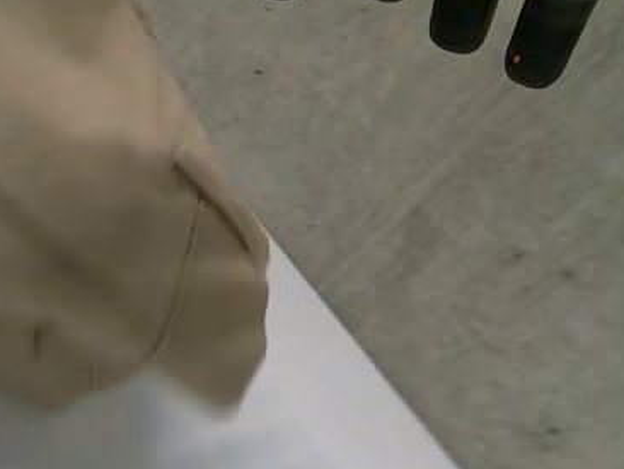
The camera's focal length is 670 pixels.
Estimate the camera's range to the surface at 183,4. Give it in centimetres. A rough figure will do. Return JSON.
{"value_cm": 73}
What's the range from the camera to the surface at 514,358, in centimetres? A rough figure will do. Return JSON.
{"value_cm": 54}
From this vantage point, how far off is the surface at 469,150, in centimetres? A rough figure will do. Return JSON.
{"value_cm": 57}
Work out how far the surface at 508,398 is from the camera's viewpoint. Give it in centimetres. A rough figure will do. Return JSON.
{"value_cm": 54}
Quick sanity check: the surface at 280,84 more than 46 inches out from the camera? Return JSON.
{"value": false}
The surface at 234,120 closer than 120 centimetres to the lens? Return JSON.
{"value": true}
